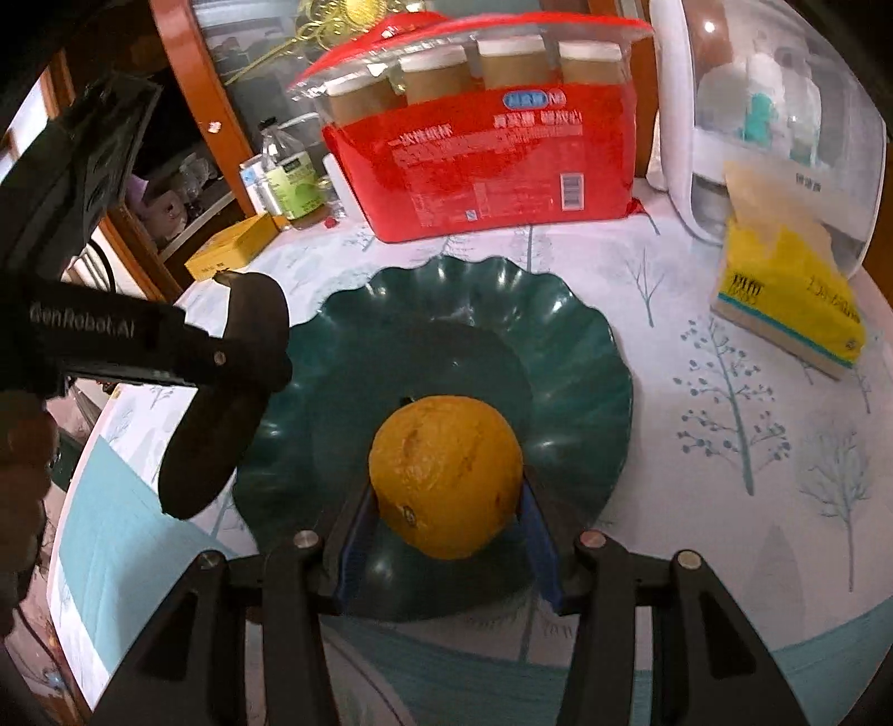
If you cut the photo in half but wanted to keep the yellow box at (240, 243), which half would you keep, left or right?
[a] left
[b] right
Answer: [a]
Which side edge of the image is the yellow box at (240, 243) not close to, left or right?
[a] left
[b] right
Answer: [b]
